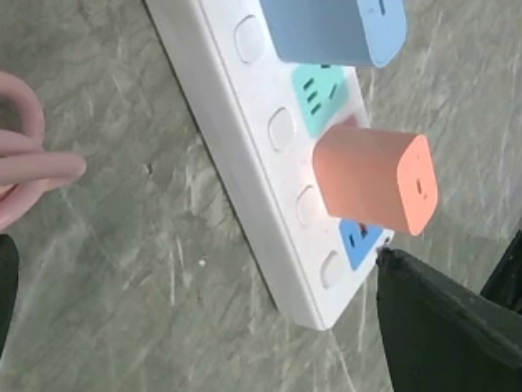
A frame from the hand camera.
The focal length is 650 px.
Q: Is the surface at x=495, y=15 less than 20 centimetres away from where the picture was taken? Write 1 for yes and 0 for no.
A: 0
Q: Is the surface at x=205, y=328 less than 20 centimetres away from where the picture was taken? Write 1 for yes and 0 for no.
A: 0
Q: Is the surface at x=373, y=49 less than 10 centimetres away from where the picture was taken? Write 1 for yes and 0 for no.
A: 0
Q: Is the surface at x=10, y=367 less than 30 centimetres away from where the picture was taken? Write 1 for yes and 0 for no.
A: 1
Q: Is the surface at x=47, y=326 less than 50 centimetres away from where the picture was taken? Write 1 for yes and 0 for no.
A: 1
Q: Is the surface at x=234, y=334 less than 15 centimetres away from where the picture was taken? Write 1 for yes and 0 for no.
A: 0
